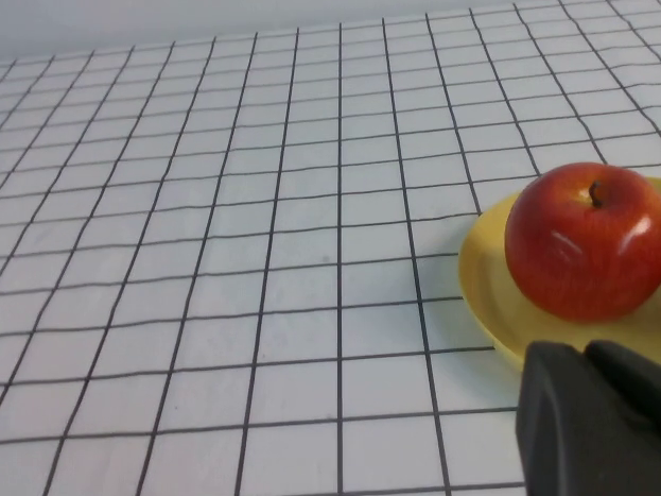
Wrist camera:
### Tell me whether the spot at (164,155) is closer to the camera than the spot at (110,342).
No

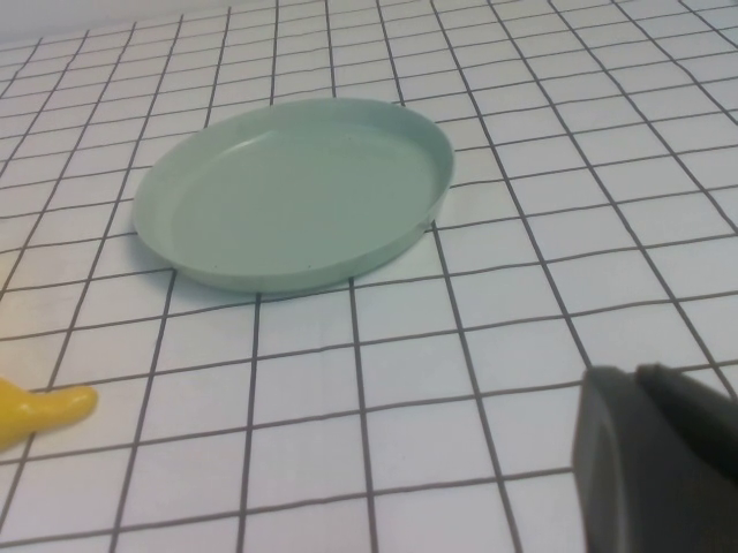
### Tell me whether the spot at (354,424) is closer to the camera than the spot at (607,501).
No

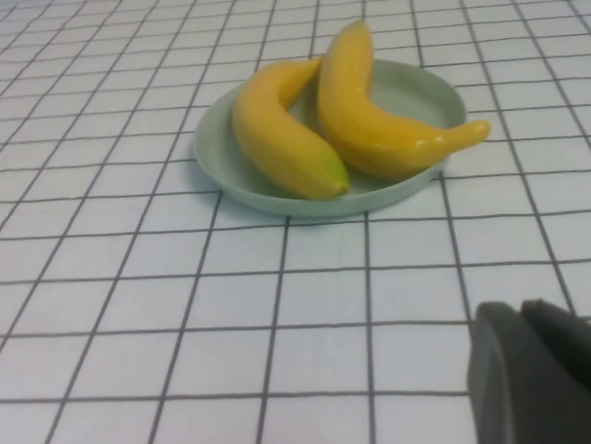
### Tell me whether the spot at (41,372) is closer to the camera than the spot at (580,32).
Yes

